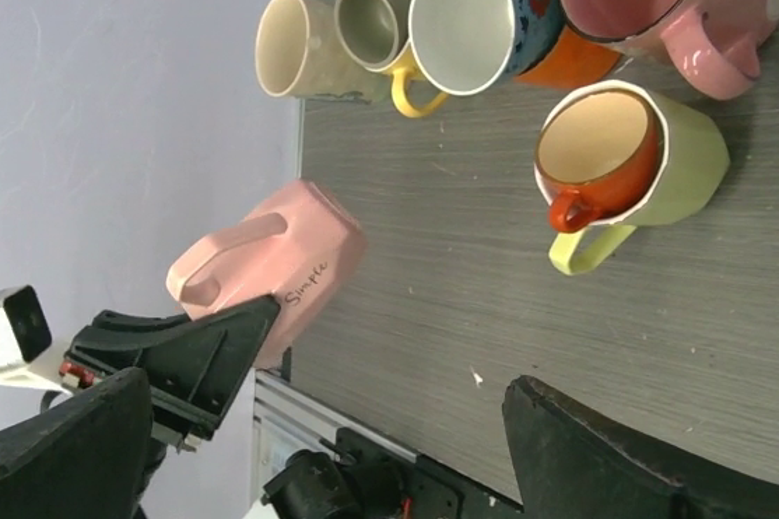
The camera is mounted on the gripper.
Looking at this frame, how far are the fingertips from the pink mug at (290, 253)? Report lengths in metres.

Measured at the fingertips, my distance to the pink mug at (290, 253) is 0.220 metres.

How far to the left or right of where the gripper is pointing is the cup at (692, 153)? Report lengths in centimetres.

The side offset from the fingertips to the cup at (692, 153) works out to 20.2 centimetres right.

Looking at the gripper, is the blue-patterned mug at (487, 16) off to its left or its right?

The blue-patterned mug at (487, 16) is positioned to the gripper's right.

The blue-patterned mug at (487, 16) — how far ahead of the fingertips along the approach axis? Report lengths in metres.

The along-axis distance from the fingertips to the blue-patterned mug at (487, 16) works out to 0.298 metres.

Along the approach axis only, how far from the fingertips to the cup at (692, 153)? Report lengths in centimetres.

The along-axis distance from the fingertips to the cup at (692, 153) works out to 20.2 centimetres.

